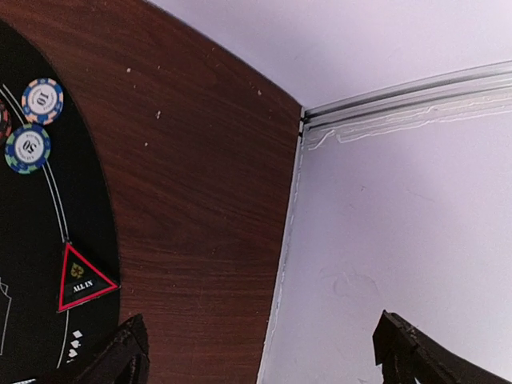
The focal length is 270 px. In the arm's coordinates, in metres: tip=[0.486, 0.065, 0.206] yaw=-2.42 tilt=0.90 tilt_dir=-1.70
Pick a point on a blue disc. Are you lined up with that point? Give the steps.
Blue disc: at (43, 95)
Going straight down, the gripper lands at: (125, 268)
Gap right in the picture ≈ -0.095 m
Gap up in the picture ≈ 0.150 m
Picture right, in the arm's axes = (cos(yaw), sin(yaw)) = (cos(-2.42), sin(-2.42)) = (-0.751, -0.661)
Picture up, in the arm's axes = (-sin(yaw), cos(yaw)) = (0.661, -0.751)
Move = gap right · picture right + gap up · picture up = -0.095 · (-0.751, -0.661) + 0.150 · (0.661, -0.751) = (0.170, -0.050) m
New position = tip + move = (0.486, 0.065) + (0.170, -0.050) = (0.656, 0.015) m
Distance to move = √(0.170² + (-0.050)²) = 0.177 m
Lined up (within 0.02 m)? 0.177 ≥ 0.02, so no
